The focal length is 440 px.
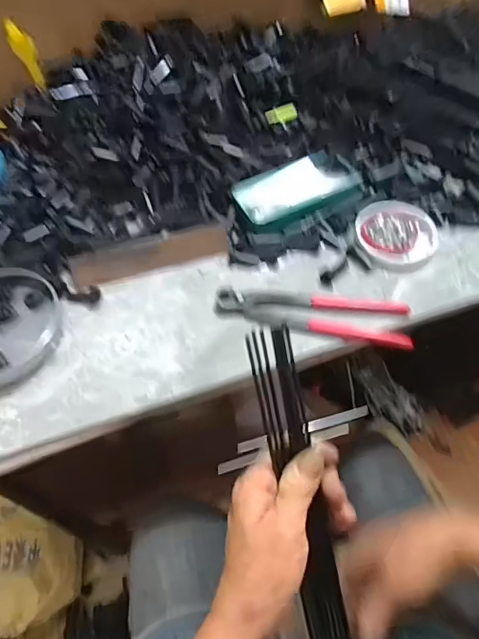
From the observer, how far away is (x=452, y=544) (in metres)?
0.36

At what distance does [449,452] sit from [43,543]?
3.166ft

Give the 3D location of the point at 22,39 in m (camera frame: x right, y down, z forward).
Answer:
(-0.336, -0.433, 0.680)

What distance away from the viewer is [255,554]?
0.905ft

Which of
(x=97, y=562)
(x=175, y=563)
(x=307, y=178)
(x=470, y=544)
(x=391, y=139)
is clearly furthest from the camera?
(x=97, y=562)

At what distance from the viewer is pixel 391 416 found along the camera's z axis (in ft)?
3.90

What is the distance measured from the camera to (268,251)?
52.1 cm

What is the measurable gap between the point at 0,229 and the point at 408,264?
491mm

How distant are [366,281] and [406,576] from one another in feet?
0.94

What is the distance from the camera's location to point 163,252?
0.53 m

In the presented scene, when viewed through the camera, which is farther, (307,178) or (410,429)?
(410,429)

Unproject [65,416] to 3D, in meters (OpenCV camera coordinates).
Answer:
(-0.163, 0.091, 0.411)

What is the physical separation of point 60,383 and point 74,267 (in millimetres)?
145

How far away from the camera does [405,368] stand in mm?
1128

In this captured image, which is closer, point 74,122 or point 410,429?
point 74,122

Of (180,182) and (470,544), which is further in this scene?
(180,182)

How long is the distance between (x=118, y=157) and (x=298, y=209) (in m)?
0.25

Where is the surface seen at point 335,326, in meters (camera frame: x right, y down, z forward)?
(0.098, 0.008, 0.449)

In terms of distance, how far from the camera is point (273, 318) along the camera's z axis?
0.46m

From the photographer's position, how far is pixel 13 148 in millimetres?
653

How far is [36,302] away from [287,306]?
278mm

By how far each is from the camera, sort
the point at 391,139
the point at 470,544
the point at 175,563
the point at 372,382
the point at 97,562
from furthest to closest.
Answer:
the point at 372,382 > the point at 97,562 > the point at 391,139 > the point at 175,563 > the point at 470,544

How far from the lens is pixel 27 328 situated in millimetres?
479
